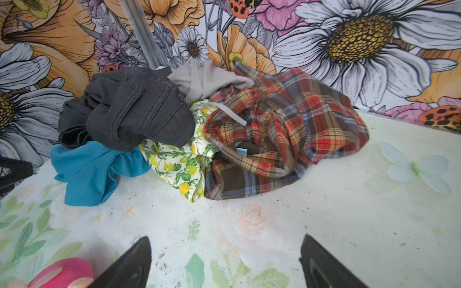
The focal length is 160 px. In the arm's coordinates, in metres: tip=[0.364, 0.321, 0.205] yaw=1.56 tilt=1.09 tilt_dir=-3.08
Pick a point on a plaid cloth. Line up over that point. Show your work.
Plaid cloth: pixel (305, 126)
Spot straight below the gripper: (241, 262)
Gap right in the picture ≈ 0.143 m
Gap up in the picture ≈ 0.210 m
Picture right, in the arm's axes = (cos(yaw), sin(yaw)) = (cos(1.56), sin(1.56)) = (0.011, 1.000)
Picture up, in the arm's axes = (-sin(yaw), cos(yaw)) = (-1.000, 0.011)
Move = gap right × picture right + gap up × picture up = 0.143 × (0.011, 1.000) + 0.210 × (-1.000, 0.011) = (-0.208, 0.145) m
New position = tip + move = (0.364, 0.321) + (-0.208, 0.145) = (0.156, 0.466) m
Distance to move = √((-0.208)² + 0.145²) = 0.254 m
Lined up before the move (within 0.02 m)? 0.254 ≥ 0.02, so no
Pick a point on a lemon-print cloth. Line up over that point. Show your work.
Lemon-print cloth: pixel (180, 164)
Spot straight below the gripper: (241, 262)
Gap right in the picture ≈ -0.122 m
Gap up in the picture ≈ 0.171 m
Picture right, in the arm's axes = (cos(yaw), sin(yaw)) = (cos(1.56), sin(1.56)) = (0.011, 1.000)
Picture up, in the arm's axes = (-sin(yaw), cos(yaw)) = (-1.000, 0.011)
Move = gap right × picture right + gap up × picture up = -0.122 × (0.011, 1.000) + 0.171 × (-1.000, 0.011) = (-0.172, -0.120) m
New position = tip + move = (0.364, 0.321) + (-0.172, -0.120) = (0.192, 0.201) m
Distance to move = √((-0.172)² + (-0.120)²) = 0.210 m
Lined up before the move (within 0.02 m)? 0.210 ≥ 0.02, so no
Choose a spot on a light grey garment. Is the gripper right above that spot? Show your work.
Light grey garment: pixel (199, 79)
Spot straight below the gripper: (241, 262)
Gap right in the picture ≈ -0.070 m
Gap up in the picture ≈ 0.328 m
Picture right, in the arm's axes = (cos(yaw), sin(yaw)) = (cos(1.56), sin(1.56)) = (0.011, 1.000)
Picture up, in the arm's axes = (-sin(yaw), cos(yaw)) = (-1.000, 0.011)
Move = gap right × picture right + gap up × picture up = -0.070 × (0.011, 1.000) + 0.328 × (-1.000, 0.011) = (-0.329, -0.066) m
New position = tip + move = (0.364, 0.321) + (-0.329, -0.066) = (0.035, 0.255) m
Distance to move = √((-0.329)² + (-0.066)²) = 0.336 m
Lined up (within 0.02 m)? 0.336 ≥ 0.02, so no
